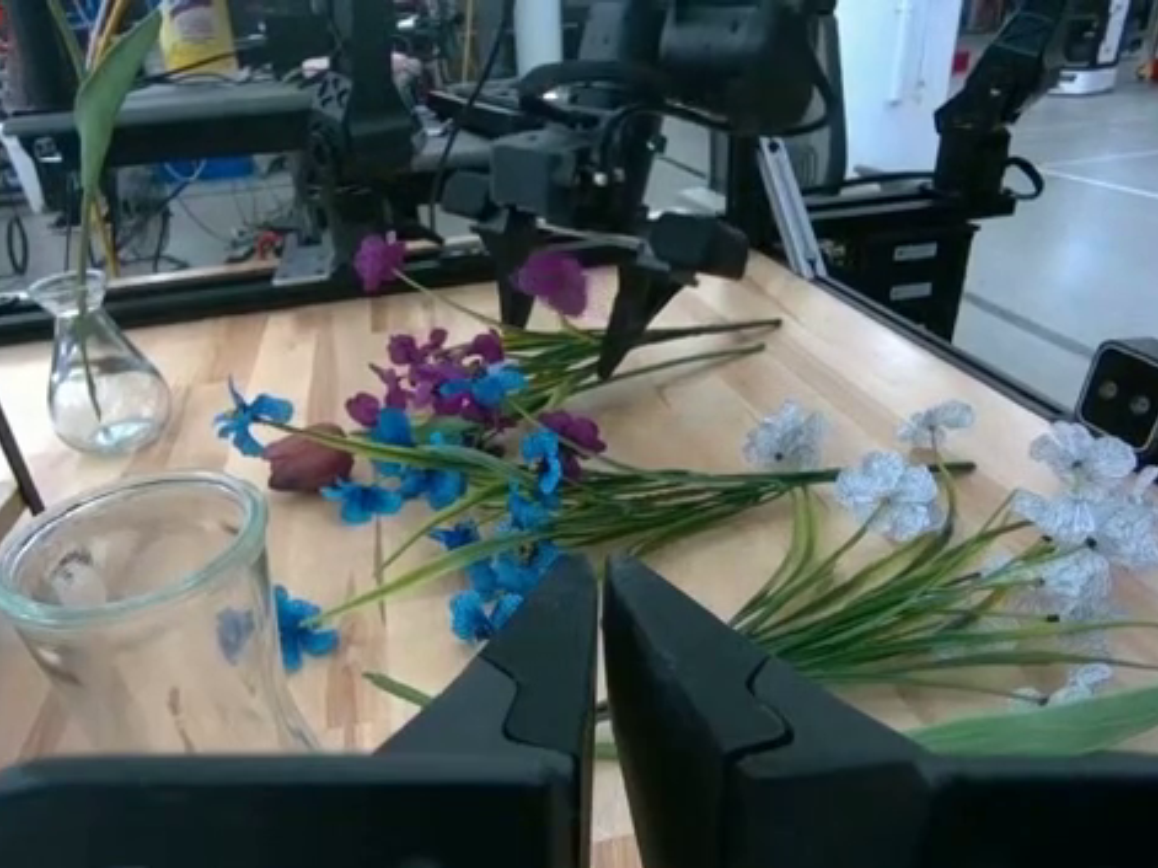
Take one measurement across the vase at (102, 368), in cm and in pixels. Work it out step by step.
Real span ≈ 11.5 cm
Edge pixels: (86, 276), (118, 453)
Apparent span = √((118 - 86)² + (453 - 276)²) = 180 px
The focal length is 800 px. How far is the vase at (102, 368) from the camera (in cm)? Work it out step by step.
Depth = focal length × real span / apparent span = 800 × 11.5 / 180 = 51.1 cm
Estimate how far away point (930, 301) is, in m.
0.898
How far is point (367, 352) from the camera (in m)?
0.647
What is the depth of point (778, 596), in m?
0.325
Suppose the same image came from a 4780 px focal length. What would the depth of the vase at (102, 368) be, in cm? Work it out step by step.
Depth = focal length × real span / apparent span = 4780 × 11.5 / 180 = 305.4 cm
